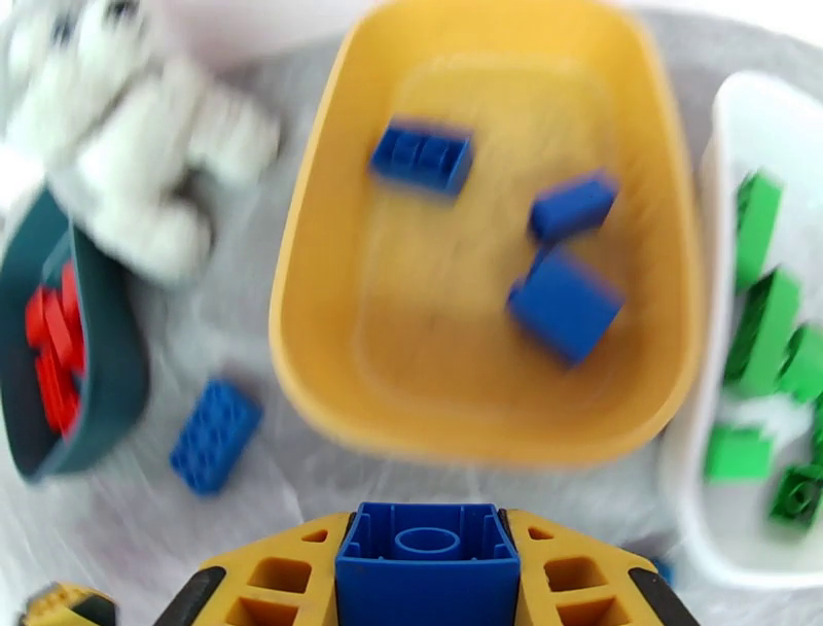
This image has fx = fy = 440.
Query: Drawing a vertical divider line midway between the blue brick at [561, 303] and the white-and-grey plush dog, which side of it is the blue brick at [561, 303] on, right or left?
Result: right
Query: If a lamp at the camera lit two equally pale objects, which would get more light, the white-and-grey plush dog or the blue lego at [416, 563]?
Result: the blue lego
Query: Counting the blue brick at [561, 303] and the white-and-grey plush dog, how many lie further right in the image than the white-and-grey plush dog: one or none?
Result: one
